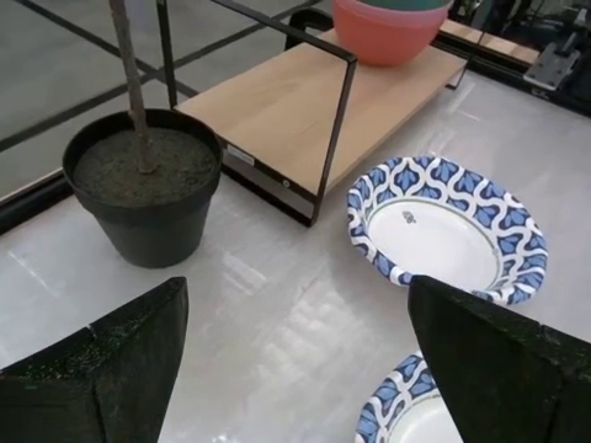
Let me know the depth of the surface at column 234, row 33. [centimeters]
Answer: 243 cm or so.
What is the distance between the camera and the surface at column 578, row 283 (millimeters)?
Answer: 422 mm, roughly.
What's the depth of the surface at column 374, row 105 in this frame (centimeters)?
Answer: About 51 cm.
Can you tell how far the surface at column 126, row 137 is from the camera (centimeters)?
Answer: The surface at column 126, row 137 sits about 33 cm away.
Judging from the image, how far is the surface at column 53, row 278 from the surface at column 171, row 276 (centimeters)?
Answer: Somewhere around 10 cm.
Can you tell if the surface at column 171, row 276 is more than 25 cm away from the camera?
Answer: Yep
